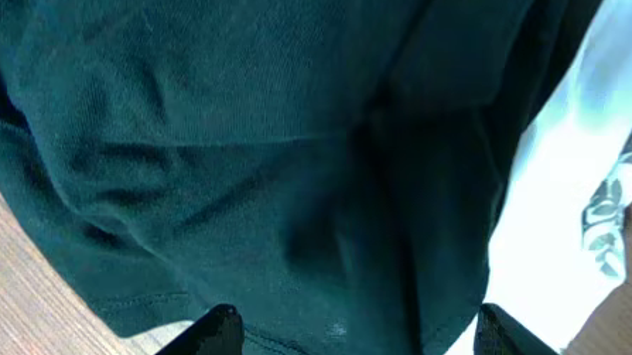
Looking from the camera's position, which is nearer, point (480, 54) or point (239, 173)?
point (480, 54)

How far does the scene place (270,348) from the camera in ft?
0.462

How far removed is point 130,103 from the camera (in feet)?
0.338

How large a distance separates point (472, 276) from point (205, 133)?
74 mm

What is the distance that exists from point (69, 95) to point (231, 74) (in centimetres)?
4.2

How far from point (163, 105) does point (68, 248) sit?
0.081 m

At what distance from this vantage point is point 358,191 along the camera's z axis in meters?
0.109

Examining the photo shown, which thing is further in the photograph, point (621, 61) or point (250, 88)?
point (621, 61)

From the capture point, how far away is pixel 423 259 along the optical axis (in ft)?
0.374

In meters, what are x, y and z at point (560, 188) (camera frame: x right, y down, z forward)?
(0.088, 0.004, 0.158)

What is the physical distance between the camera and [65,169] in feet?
0.382

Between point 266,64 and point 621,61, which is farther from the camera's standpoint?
point 621,61

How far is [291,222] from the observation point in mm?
116

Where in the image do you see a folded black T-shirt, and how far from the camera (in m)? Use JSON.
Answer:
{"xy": [248, 94], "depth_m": 0.093}

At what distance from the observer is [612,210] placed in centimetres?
15.9

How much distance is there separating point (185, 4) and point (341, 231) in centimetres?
6.1

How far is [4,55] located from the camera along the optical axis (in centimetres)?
11.6

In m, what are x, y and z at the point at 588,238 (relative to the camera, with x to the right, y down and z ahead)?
(0.100, 0.022, 0.161)
